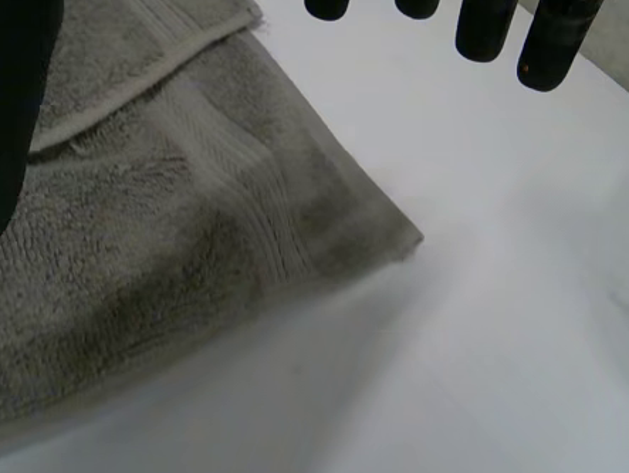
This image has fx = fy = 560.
How far off is the point at (386,243) from the point at (369,199)? Use mm. 28
So how far is the point at (507,404) from the point at (301,134)? Use mm. 167
quick q: the point at (141,377) under 420 mm from the cam? Yes
Please report the distance between the lens and the point at (472,192). Use mm. 339
If I'm looking through this camera, how far away is the point at (507,404)? Use mm. 247
Need depth of the point at (369,199) from the camera. Use mm. 292
